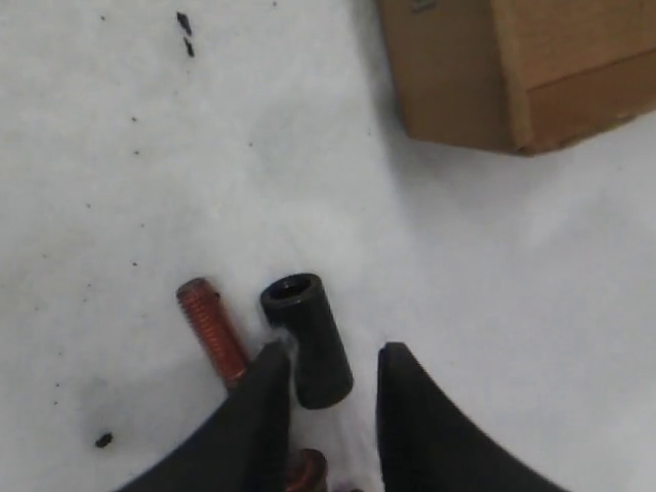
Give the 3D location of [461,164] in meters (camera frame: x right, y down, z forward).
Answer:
(0.041, -0.019, 0.159)

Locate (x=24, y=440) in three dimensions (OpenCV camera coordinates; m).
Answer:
(-0.084, 0.059, 0.136)

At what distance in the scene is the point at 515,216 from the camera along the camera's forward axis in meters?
0.17

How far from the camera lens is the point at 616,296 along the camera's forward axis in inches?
7.78

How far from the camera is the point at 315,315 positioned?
14.1 cm

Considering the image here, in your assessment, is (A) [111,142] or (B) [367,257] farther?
(B) [367,257]

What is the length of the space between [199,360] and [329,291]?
0.04 meters

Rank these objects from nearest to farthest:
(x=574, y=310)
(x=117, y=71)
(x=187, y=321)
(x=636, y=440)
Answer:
(x=117, y=71) < (x=187, y=321) < (x=574, y=310) < (x=636, y=440)

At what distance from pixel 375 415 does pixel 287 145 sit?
76mm

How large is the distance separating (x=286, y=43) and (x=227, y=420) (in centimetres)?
9.7

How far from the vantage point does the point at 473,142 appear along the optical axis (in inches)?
4.58

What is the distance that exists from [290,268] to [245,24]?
0.07 m

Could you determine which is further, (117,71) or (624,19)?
(624,19)

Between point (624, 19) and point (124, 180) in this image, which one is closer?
point (124, 180)

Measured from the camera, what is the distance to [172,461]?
0.210 feet

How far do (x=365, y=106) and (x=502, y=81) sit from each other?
5.1cm

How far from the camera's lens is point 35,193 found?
0.12 meters

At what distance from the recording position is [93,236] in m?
0.13

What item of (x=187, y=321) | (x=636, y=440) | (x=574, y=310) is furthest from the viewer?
(x=636, y=440)

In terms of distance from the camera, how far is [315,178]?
14.4 centimetres

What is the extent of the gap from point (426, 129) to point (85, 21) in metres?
0.09

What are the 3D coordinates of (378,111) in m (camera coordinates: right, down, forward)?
(0.013, -0.033, 0.146)

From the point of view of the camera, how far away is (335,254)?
6.02 inches
